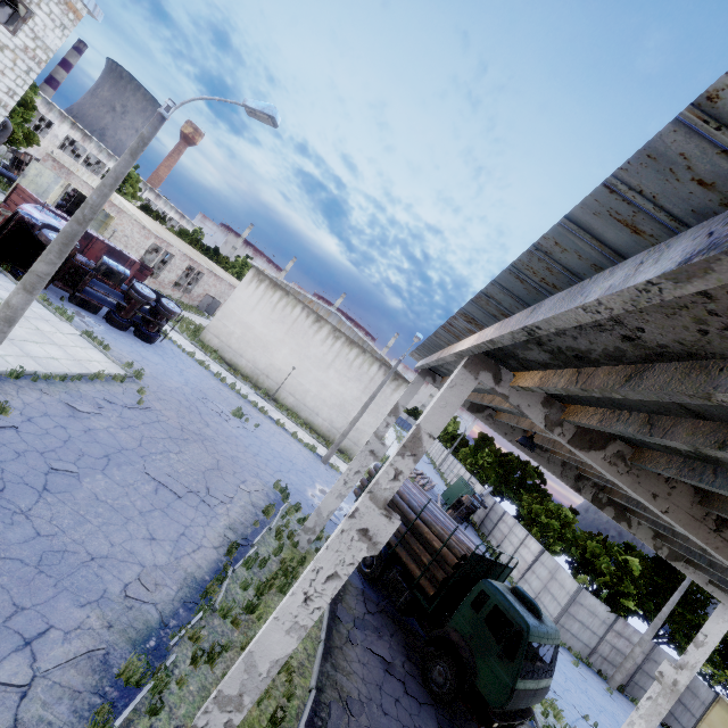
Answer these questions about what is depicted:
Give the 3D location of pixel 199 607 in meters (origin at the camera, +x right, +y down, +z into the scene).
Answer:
(-3.61, 5.35, 7.99)

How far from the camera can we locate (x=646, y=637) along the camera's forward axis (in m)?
22.7

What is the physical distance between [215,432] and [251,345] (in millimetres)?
14241

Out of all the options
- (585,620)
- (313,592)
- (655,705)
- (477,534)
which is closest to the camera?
(313,592)

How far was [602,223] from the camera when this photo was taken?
2.04m

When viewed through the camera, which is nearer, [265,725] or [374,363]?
[265,725]

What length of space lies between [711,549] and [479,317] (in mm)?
5556

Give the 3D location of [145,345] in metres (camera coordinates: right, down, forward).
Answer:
(-12.77, -1.09, 21.23)

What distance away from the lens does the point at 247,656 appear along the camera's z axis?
240 inches

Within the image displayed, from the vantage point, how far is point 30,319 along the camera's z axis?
1485 cm

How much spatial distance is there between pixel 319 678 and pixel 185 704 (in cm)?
349

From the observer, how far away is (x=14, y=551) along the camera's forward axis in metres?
6.71

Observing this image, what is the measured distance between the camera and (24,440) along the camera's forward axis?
9.13m

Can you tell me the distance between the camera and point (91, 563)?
7.48m

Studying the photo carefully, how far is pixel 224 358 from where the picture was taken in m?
30.3

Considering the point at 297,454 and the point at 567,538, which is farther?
the point at 567,538

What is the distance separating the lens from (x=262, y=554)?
11.4 m

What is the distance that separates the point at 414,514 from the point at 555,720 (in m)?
10.2

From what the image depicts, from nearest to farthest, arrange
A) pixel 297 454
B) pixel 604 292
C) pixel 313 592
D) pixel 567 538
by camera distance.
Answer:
pixel 604 292
pixel 313 592
pixel 297 454
pixel 567 538

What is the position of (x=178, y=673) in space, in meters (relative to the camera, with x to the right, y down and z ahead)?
(-3.43, 5.72, 6.72)

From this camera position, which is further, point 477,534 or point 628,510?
point 477,534

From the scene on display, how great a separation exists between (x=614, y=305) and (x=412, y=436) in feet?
14.3

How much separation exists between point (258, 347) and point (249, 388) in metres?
3.88
